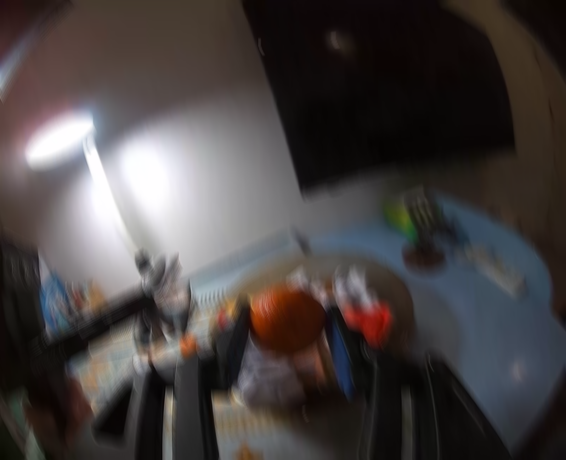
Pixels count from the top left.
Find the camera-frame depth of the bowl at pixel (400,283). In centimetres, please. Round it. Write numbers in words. twenty-five centimetres
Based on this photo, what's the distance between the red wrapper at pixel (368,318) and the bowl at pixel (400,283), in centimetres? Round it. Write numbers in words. seven centimetres
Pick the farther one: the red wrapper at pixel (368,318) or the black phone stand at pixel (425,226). the black phone stand
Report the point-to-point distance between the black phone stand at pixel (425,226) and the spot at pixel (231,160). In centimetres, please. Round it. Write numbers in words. forty centimetres
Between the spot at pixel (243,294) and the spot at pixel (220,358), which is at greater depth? the spot at pixel (243,294)
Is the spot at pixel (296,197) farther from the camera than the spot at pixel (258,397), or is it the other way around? the spot at pixel (296,197)
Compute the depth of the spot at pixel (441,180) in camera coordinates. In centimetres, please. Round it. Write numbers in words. fifty-four centimetres
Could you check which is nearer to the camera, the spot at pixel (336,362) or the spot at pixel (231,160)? the spot at pixel (336,362)
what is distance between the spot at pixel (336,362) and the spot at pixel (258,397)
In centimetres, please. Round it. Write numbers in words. thirteen centimetres
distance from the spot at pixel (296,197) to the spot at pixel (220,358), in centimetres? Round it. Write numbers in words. forty-five centimetres
